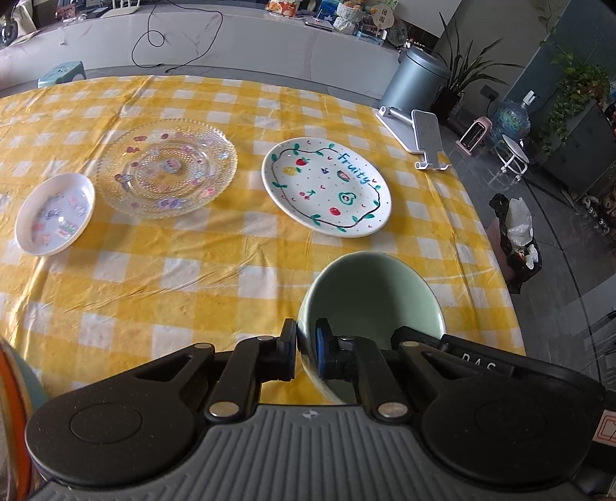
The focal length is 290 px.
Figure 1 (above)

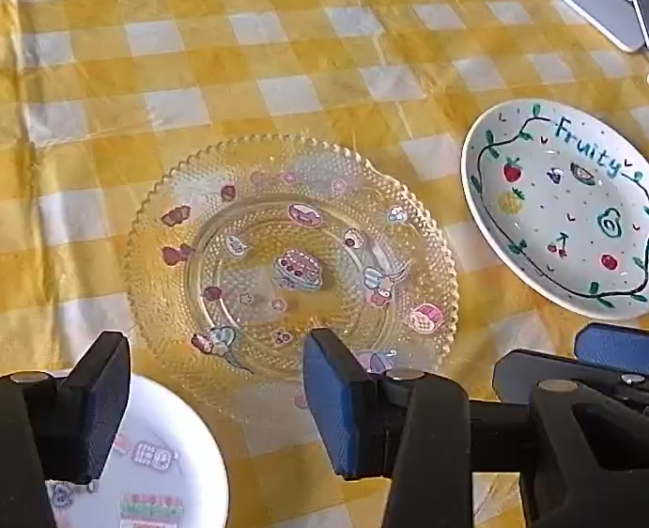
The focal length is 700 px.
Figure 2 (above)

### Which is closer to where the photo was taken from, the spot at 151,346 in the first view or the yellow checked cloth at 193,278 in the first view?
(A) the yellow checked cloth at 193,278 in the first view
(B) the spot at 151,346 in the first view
B

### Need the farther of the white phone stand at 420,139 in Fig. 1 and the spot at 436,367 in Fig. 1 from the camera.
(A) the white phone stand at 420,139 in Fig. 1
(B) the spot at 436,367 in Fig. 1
A

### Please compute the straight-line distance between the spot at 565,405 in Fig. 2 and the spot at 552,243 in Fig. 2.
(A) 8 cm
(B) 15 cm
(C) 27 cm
C

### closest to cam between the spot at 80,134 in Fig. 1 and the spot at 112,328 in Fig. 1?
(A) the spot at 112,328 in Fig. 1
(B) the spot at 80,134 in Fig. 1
A

